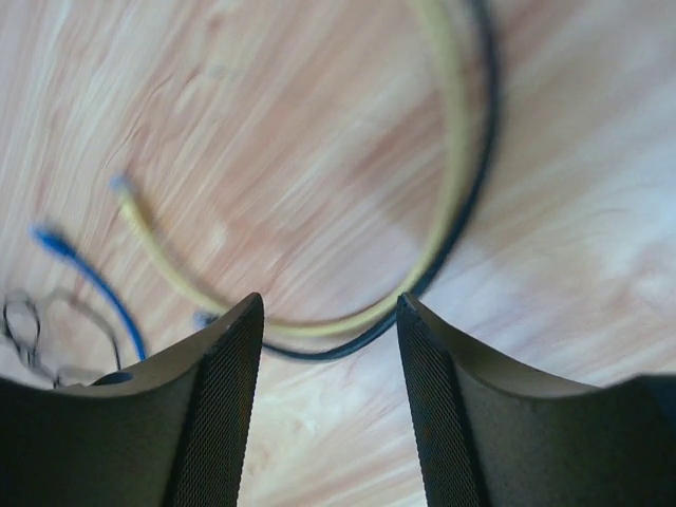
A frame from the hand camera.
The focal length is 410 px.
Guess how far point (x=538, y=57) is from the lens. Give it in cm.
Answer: 14.7 cm
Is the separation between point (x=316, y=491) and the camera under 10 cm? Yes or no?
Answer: no
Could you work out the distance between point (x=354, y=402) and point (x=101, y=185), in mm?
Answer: 230 mm
